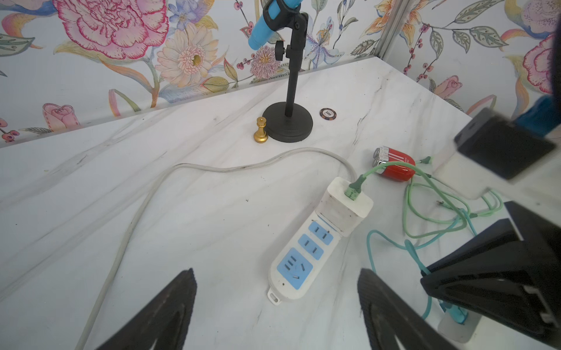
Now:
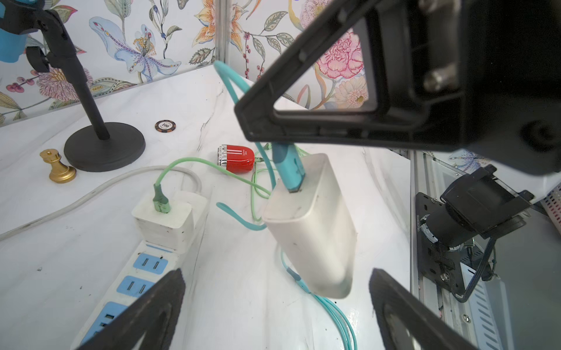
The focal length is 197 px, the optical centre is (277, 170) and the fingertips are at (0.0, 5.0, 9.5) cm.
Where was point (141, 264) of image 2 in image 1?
[314, 230]
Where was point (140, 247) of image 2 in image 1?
[313, 215]
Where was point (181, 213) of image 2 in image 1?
[364, 205]
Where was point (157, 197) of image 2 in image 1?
[355, 186]
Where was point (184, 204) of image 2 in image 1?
[368, 198]
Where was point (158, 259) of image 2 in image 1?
[326, 232]
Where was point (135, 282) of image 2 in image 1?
[310, 242]
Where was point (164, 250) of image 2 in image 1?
[330, 227]
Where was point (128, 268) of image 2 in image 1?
[304, 228]
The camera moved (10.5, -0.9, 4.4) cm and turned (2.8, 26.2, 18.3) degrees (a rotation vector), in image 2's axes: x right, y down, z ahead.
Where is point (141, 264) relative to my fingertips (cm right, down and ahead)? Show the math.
Match in image 1: (314, 230)
Lens distortion: small
Corrected for the turn = (314, 230) rotated by (-2.8, -26.2, -18.3) degrees = (243, 240)
Disparity in x = 243 - 141 = 102 px
Pixels from centre = 243 - 277 = -34 px
Depth = (focal length * move right - pixels from centre * move ahead) / disparity = (197 * 10.5 - (-34) * 4.4) / 102 = (2068.5 - (-149.6)) / 102 = 2218.1 / 102 = 21.7 cm
Right of the camera ~ -15.0 cm
Down from the camera ~ 9.8 cm
Offset = (right, down, depth) - fingertips = (-15.0, 9.8, 21.7) - (0.0, 5.0, 9.5) = (-15.0, 4.8, 12.2) cm
Between the fingers? no
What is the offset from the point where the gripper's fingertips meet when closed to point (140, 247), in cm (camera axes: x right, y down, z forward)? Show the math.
Match in image 1: (313, 215)
Lens distortion: small
Corrected for the turn = (313, 215) rotated by (-2.8, -26.2, -18.3) degrees = (237, 226)
Disparity in x = 237 - 140 = 97 px
Pixels from centre = 237 - 277 = -40 px
Depth = (focal length * move right - pixels from centre * move ahead) / disparity = (197 * 10.5 - (-40) * 4.4) / 97 = (2068.5 - (-176)) / 97 = 2244.5 / 97 = 23.1 cm
Right of the camera ~ -16.0 cm
Down from the camera ~ 8.5 cm
Offset = (right, down, depth) - fingertips = (-16.0, 8.5, 23.1) - (0.0, 5.0, 9.5) = (-16.0, 3.5, 13.6) cm
Between the fingers? no
